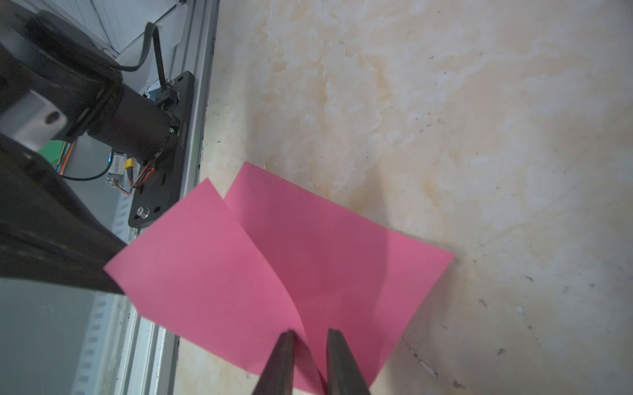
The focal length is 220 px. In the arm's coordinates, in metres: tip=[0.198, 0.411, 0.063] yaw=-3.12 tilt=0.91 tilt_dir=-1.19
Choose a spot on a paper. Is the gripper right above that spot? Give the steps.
Paper: at (354, 278)
Spot straight below the gripper: (342, 325)
Offset right in the image ~ 0.010 m
Offset up in the image ~ 0.025 m
Image right, in the arm's axes = (cos(yaw), sin(yaw)) = (cos(-3.12), sin(-3.12)) = (-1.000, -0.022)
Image up, in the arm's axes = (-sin(yaw), cos(yaw)) = (0.022, -1.000)
Move = offset right * image right + offset up * image up = 0.010 * (-1.000, -0.022) + 0.025 * (0.022, -1.000) = (-0.009, -0.025) m
Goal = tip + move = (0.198, 0.411) + (-0.009, -0.025) = (0.189, 0.386) m
Length of the move = sqrt((-0.009)**2 + (-0.025)**2) = 0.027 m
Lined up (within 0.02 m)? 0.027 >= 0.02, so no
